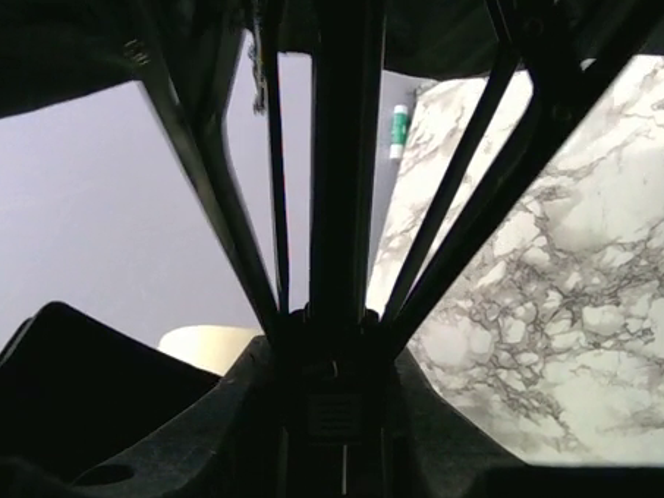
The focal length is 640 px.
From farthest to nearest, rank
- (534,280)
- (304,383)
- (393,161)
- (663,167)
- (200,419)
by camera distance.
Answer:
(393,161) > (534,280) > (663,167) > (304,383) > (200,419)

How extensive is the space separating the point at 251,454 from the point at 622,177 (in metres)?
0.468

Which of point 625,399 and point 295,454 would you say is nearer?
point 295,454

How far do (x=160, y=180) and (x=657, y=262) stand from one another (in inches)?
22.24

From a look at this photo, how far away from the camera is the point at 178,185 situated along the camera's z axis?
0.790 metres

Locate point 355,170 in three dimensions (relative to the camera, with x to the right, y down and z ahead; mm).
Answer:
(4, -12, 102)

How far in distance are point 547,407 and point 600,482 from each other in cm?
47.1

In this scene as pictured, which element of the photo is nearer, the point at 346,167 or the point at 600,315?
the point at 346,167

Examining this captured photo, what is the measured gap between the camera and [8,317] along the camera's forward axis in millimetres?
691

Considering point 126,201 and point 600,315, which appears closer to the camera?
point 600,315

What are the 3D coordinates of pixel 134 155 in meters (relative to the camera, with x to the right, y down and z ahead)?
(-0.235, -0.110, 0.771)

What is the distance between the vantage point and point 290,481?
0.458ft

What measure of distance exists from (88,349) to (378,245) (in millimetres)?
671

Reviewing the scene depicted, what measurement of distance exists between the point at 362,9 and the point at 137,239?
71.0cm

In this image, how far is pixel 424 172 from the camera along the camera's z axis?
0.785 meters

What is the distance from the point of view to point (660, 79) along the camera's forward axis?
1.601 feet

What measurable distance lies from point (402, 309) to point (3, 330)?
0.679m

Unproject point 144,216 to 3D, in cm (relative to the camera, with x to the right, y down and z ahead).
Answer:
(-22.2, -3.8, 76.7)

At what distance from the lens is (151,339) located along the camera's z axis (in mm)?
750

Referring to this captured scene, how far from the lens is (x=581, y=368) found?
452 mm

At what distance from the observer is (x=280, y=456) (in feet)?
0.379

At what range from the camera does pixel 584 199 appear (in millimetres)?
514

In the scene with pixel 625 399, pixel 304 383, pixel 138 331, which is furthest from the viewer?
pixel 138 331
